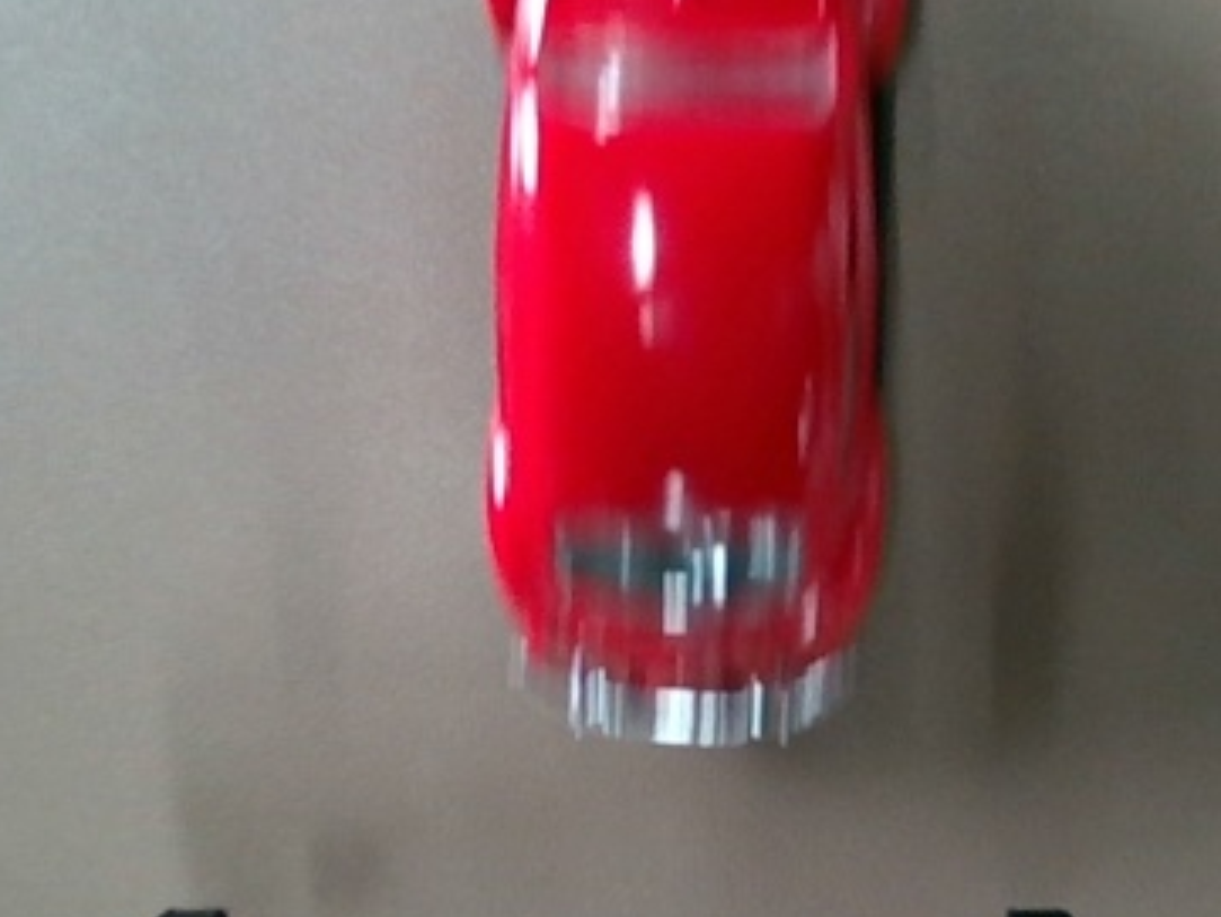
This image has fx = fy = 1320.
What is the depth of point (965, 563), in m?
0.165
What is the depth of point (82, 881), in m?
0.170
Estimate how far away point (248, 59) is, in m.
0.160
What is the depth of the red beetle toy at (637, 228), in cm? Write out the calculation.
True size ≈ 3.7 cm
Edges: (498, 228), (877, 228)
Size in the image = 877 - 498 = 379 px
Depth = focal length × true size / size in the image = 1320 × 3.7 / 379 = 12.9 cm
